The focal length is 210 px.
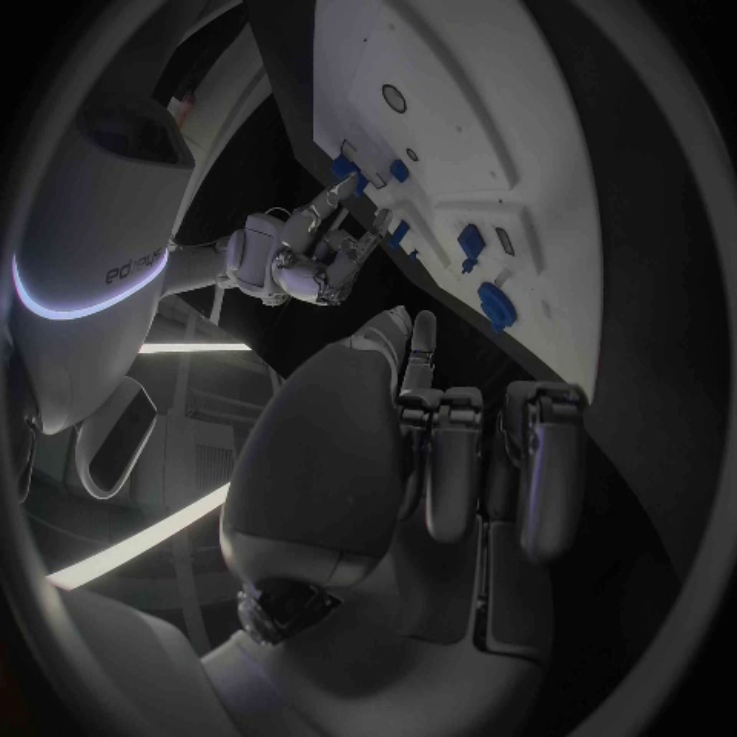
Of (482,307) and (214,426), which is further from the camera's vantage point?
(214,426)

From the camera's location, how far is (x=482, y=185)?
107 millimetres

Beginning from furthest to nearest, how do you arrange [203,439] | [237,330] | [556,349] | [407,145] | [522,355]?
1. [203,439]
2. [237,330]
3. [522,355]
4. [556,349]
5. [407,145]

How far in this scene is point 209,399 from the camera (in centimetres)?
204.8

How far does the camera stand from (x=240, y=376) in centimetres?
248.1

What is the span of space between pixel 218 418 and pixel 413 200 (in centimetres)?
276.7

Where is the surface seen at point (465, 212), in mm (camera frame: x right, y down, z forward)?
(82, -111, 151)

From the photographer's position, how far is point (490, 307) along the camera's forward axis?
239 mm

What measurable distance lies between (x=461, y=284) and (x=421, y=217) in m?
0.128

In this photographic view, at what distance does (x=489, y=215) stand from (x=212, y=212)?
58.81 inches

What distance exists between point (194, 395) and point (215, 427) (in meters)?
0.406

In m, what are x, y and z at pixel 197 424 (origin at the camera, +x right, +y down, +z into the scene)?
(-1.948, 0.486, 1.786)

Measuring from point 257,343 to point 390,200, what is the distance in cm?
128.9

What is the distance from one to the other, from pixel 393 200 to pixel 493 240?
0.190 meters

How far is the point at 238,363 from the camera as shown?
2.499m

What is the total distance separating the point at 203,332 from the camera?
6.816 ft

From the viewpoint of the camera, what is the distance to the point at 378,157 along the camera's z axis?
0.186 meters

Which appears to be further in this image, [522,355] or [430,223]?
[522,355]

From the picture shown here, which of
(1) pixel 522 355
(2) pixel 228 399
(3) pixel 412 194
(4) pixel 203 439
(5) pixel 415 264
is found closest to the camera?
(3) pixel 412 194

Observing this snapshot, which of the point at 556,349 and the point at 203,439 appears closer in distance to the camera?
the point at 556,349

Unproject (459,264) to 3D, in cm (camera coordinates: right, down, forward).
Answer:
(12.8, -12.4, 27.3)

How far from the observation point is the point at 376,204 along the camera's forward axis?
1.155 ft

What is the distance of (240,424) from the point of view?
2.243 metres
